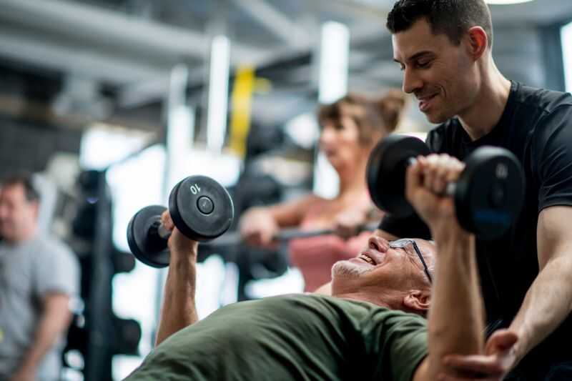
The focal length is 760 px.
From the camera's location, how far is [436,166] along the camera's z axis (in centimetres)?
116

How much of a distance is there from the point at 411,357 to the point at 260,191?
3.19 metres

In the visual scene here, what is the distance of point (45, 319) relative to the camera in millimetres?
3787

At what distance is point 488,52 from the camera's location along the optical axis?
1725mm

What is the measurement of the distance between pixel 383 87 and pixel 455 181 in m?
6.15

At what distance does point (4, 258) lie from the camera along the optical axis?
3.90 m

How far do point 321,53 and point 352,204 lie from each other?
34.9 inches

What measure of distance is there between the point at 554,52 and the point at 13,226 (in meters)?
2.86

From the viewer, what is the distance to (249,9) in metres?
5.60

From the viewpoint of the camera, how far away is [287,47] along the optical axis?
20.2ft

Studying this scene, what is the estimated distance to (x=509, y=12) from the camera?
4297 mm

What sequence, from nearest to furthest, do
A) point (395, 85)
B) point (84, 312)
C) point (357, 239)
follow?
point (357, 239)
point (84, 312)
point (395, 85)

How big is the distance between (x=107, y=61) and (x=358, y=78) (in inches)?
89.4

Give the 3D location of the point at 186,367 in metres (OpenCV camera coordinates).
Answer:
(-0.17, 0.31, 1.34)

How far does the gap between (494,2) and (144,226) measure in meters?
1.32

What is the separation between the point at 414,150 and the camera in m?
1.27

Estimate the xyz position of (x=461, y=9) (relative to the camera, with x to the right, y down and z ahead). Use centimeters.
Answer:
(39, -40, 169)

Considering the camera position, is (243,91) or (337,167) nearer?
(337,167)

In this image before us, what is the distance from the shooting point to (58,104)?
7418 millimetres

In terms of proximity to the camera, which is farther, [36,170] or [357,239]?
[36,170]

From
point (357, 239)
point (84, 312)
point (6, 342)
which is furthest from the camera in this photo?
point (84, 312)

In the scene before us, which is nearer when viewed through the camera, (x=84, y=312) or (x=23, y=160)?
(x=84, y=312)

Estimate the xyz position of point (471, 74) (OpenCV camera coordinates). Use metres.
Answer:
(0.41, -0.26, 1.68)
